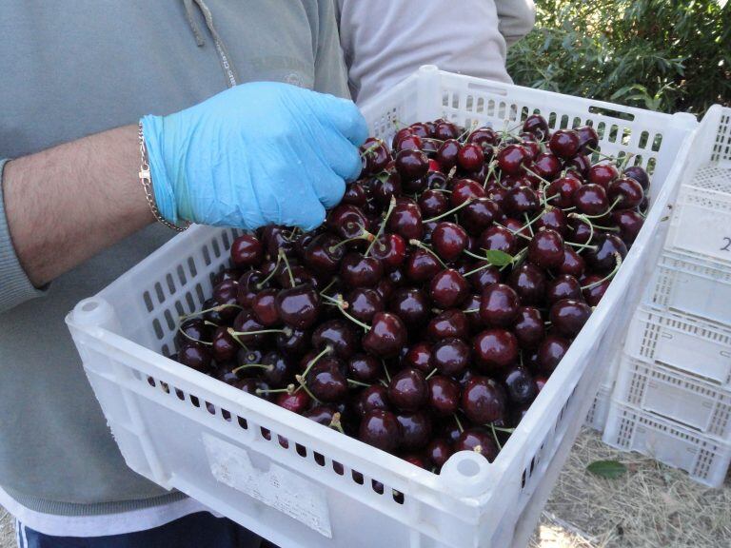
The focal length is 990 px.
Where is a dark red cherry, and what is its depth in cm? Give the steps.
Location: (484, 401)
Endpoints: (472, 377), (492, 421)
Size in the image = sqrt((492 - 472)^2 + (421 - 377)^2) = 48 px
Actual size ≈ 2.9 cm
Depth = focal length * actual size / size in the image = 990 * 2.9 / 48 = 59.8 cm
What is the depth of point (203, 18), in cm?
72.7
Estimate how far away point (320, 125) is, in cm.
63.9
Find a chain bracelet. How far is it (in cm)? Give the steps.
Location: (148, 186)
Endpoints: (138, 124), (176, 231)
Size in the image = sqrt((176 - 138)^2 + (231 - 124)^2) = 114 px
Actual size ≈ 7.0 cm
Depth = focal length * actual size / size in the image = 990 * 7.0 / 114 = 60.8 cm
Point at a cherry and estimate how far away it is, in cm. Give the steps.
Location: (385, 335)
Endpoints: (375, 354), (396, 316)
Size in the image = sqrt((396 - 375)^2 + (354 - 316)^2) = 43 px
Actual size ≈ 2.7 cm
Depth = focal length * actual size / size in the image = 990 * 2.7 / 43 = 62.2 cm
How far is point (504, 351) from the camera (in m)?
0.61
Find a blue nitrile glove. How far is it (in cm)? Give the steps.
Location: (254, 156)
Endpoints: (151, 169), (365, 139)
Size in the image = sqrt((365 - 151)^2 + (169 - 139)^2) = 216 px
Actual size ≈ 13.5 cm
Depth = focal length * actual size / size in the image = 990 * 13.5 / 216 = 61.9 cm
